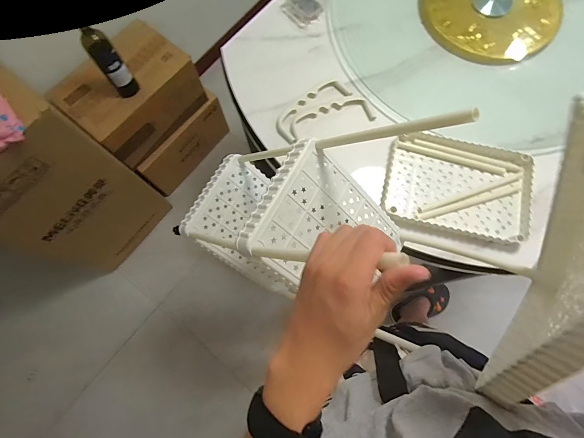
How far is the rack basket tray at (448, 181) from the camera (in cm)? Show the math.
Edge pixels: (385, 172), (530, 204)
Actual size ≈ 31.1 cm
Size in pixels = √((530 - 385)² + (204 - 172)²) = 148 px
Focal length ≈ 330 px
Depth = focal length × actual size / size in pixels = 330 × 31.1 / 148 = 69.3 cm
